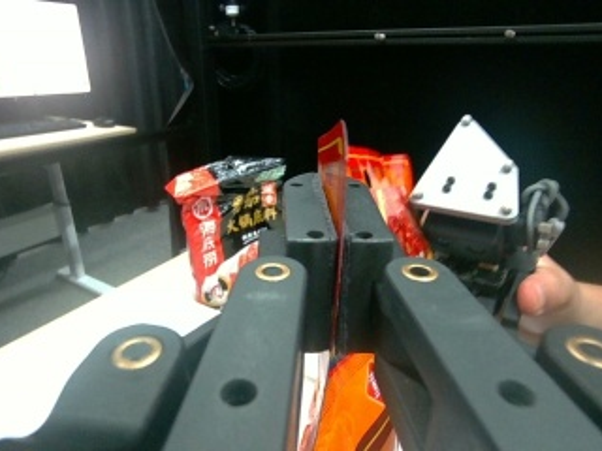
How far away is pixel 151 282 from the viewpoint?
63.4 centimetres

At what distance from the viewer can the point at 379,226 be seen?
0.091 metres

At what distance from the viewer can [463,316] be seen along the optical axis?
0.065 meters

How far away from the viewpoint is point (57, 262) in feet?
6.882

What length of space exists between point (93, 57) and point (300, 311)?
8.310 feet

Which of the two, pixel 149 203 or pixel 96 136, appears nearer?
pixel 96 136

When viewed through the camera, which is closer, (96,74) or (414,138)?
(414,138)

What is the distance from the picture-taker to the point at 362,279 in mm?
87

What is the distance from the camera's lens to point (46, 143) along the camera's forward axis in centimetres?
120.4

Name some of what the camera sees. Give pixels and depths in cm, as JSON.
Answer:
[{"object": "monitor", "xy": [0, 47], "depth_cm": 149.8}]

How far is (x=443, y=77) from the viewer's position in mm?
1049

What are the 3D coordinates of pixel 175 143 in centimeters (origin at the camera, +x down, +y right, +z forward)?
(-31.1, -47.6, 154.6)

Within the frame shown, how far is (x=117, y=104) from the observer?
2345 millimetres

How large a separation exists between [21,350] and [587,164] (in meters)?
1.119

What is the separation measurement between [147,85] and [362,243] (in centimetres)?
270.7

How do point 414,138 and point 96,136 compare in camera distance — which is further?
point 96,136

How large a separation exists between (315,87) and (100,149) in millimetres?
722

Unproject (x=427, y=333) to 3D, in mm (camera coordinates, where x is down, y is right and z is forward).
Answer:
(16, 19, 61)
